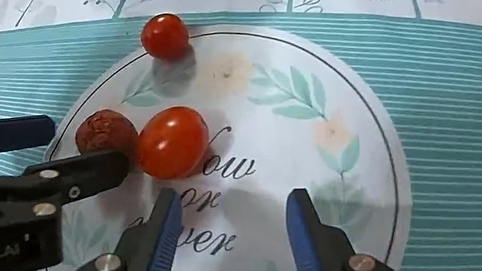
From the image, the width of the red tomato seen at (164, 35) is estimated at 2.8 cm.
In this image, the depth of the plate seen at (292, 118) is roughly 16.9 cm.
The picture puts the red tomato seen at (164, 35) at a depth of 18.9 cm.
